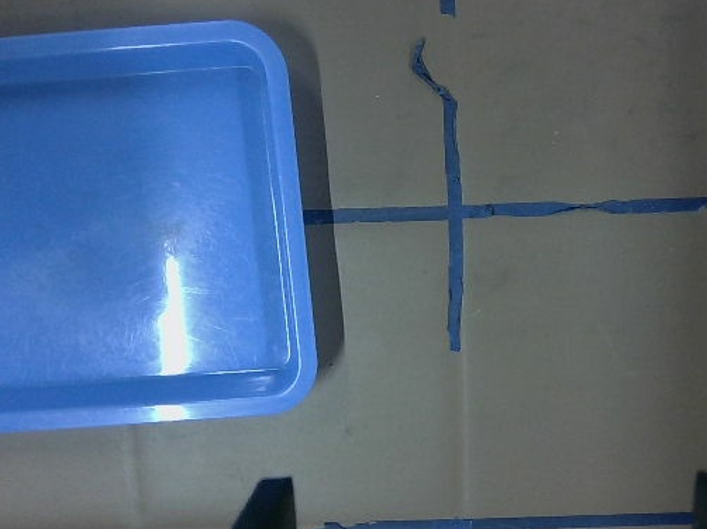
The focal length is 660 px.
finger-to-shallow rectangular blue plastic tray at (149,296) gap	38.5cm
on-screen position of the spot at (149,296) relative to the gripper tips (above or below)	above
